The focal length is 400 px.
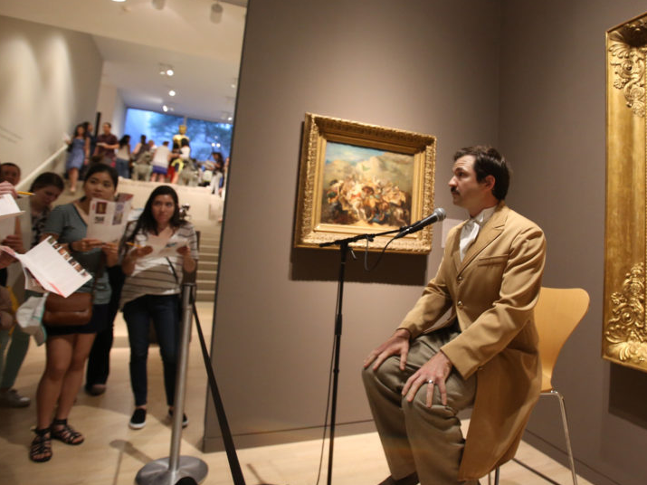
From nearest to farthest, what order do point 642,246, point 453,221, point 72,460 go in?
point 642,246
point 72,460
point 453,221

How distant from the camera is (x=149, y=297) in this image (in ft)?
9.22

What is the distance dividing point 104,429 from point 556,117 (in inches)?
147

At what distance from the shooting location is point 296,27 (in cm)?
276

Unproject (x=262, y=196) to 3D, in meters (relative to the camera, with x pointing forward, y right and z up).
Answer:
(2.68, -0.38, 0.30)

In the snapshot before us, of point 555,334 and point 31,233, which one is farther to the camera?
point 31,233

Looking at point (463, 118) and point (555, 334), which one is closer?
point (555, 334)

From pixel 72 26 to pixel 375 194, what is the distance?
240 inches

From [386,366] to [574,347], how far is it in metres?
1.45

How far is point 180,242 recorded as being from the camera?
2.72 metres

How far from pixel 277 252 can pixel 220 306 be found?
493mm

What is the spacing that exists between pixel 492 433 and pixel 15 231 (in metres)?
2.71

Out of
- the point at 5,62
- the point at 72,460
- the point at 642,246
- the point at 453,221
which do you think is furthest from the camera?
the point at 5,62

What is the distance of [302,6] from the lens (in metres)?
2.78

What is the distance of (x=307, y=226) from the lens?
2664 mm

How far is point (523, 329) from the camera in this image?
5.14 ft

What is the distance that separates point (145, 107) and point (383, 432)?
14.9 metres

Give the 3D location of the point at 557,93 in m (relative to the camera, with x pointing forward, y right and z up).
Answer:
(2.59, 1.65, 1.04)

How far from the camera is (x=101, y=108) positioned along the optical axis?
40.2ft

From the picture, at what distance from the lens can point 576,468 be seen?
88.5 inches

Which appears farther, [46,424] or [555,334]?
[46,424]

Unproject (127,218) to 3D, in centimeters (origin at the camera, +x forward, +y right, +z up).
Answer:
(250, -114, 14)

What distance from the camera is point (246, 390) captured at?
2.63 metres
